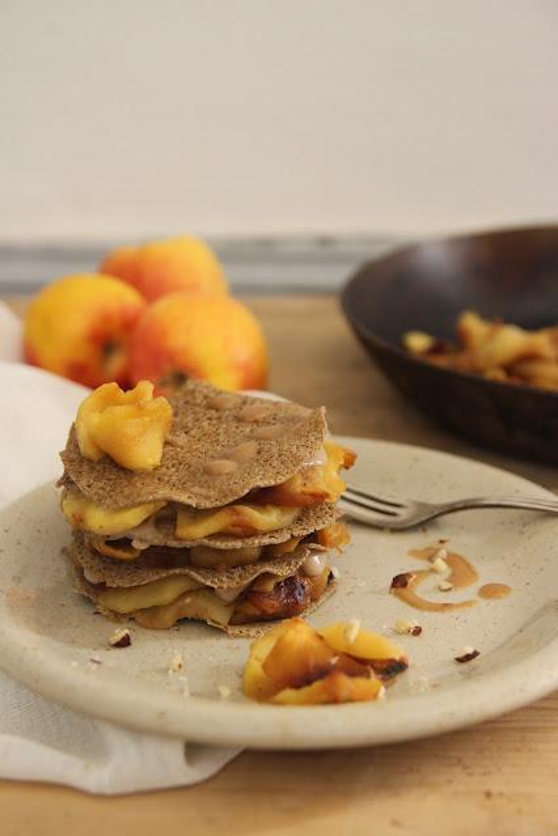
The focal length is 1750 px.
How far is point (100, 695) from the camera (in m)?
0.510
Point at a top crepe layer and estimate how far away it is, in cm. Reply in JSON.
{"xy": [202, 449], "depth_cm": 59.1}
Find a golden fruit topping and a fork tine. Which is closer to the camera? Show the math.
Golden fruit topping: at (318, 665), depth ≈ 51.7 cm
Fork tine: at (372, 497), depth ≈ 65.0 cm
Compare the depths: 51.7 < 65.0
Answer: golden fruit topping
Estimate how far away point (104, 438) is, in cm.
57.8
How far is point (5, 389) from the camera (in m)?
0.705
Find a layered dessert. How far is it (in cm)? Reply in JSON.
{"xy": [202, 506], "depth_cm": 55.4}
